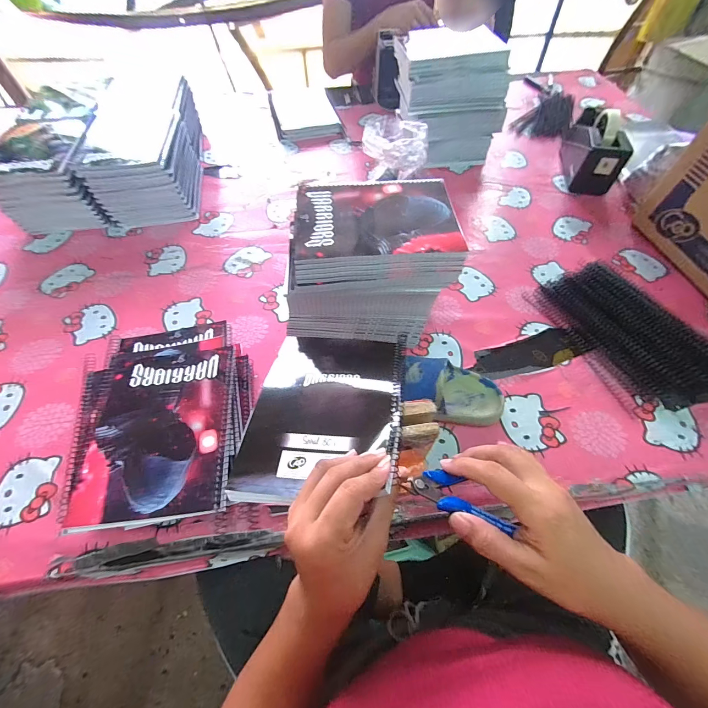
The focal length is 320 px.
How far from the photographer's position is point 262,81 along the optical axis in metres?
1.427

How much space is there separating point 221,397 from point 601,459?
0.476 m

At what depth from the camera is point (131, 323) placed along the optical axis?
532mm

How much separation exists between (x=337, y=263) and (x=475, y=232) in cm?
40.4

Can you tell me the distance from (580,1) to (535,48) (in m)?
0.212

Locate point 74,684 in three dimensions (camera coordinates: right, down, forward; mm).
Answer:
(-833, 985, 963)

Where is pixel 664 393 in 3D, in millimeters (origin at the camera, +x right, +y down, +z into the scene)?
(423, 54, 440)

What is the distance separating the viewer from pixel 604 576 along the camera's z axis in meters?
0.217

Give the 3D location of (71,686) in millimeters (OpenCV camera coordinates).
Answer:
(-838, 988, 959)

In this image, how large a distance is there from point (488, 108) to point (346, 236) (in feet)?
1.887

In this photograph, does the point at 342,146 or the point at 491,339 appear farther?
the point at 342,146

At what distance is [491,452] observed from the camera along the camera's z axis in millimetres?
267

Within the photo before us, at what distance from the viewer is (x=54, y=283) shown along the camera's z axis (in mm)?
578

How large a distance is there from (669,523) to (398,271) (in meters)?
1.414

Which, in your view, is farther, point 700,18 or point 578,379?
point 700,18

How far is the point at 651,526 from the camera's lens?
43.44 inches

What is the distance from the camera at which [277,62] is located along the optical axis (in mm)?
1395

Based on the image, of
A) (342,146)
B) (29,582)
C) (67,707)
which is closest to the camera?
(29,582)

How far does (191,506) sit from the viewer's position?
33.0 centimetres

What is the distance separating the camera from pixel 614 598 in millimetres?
219

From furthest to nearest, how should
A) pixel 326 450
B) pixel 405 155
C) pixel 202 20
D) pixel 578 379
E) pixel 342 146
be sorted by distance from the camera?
pixel 202 20 > pixel 342 146 > pixel 405 155 > pixel 578 379 > pixel 326 450

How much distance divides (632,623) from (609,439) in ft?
0.820
